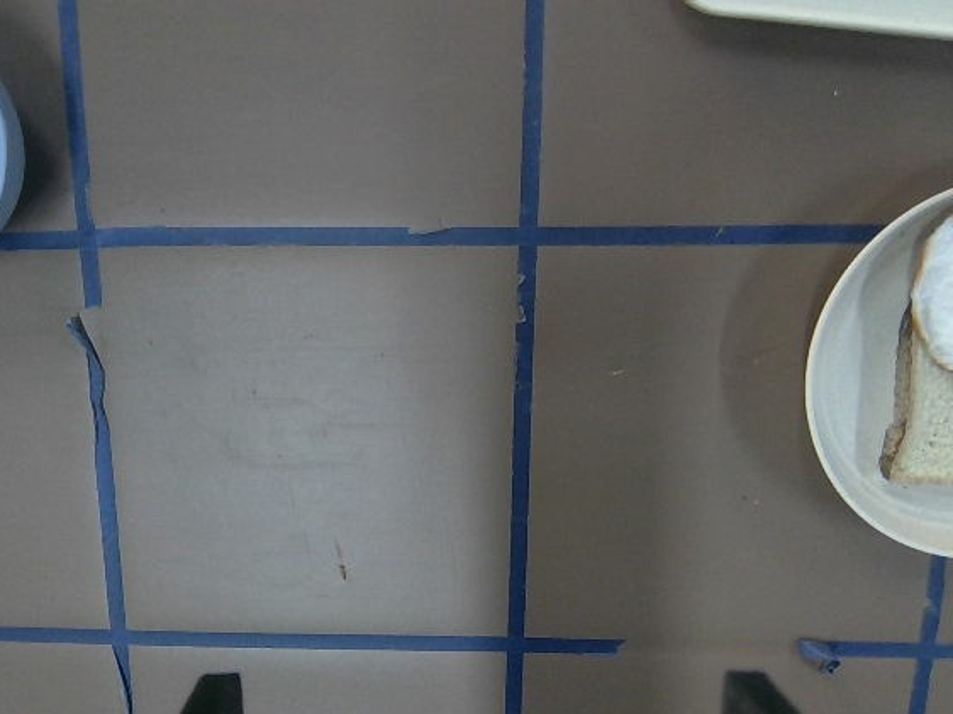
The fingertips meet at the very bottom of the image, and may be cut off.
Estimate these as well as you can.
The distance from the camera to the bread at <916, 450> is 42 cm.
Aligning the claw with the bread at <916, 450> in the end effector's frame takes 25 cm to the right and 1 cm up.
